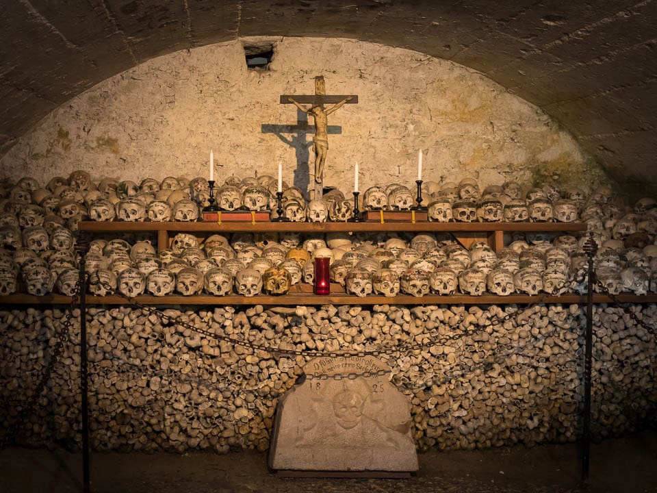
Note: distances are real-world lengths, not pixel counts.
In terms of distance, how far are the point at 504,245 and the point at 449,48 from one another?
1717 millimetres

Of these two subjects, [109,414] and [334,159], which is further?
[334,159]

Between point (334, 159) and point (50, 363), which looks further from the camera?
point (334, 159)

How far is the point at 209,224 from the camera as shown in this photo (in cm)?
521

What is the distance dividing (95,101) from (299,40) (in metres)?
1.79

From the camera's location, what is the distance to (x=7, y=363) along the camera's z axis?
195 inches

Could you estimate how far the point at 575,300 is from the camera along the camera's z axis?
5.00m

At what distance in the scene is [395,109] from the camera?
625cm

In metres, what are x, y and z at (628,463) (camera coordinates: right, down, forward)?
(2.03, 1.46, 4.85)

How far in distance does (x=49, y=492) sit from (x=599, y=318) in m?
3.85

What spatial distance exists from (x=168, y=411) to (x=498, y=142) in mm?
3618

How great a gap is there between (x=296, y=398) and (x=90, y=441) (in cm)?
150

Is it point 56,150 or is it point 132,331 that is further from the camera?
point 56,150

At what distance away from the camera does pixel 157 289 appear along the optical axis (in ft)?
15.9

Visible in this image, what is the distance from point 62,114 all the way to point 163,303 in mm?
2169

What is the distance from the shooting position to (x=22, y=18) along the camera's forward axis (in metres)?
4.03

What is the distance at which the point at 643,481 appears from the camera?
458 centimetres

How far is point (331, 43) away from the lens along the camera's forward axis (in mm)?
6141

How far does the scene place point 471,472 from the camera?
4.73m

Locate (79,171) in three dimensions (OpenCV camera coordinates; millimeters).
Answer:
(-2075, -623, 5980)

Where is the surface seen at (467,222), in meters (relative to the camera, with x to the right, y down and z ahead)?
(1.05, -0.18, 5.41)
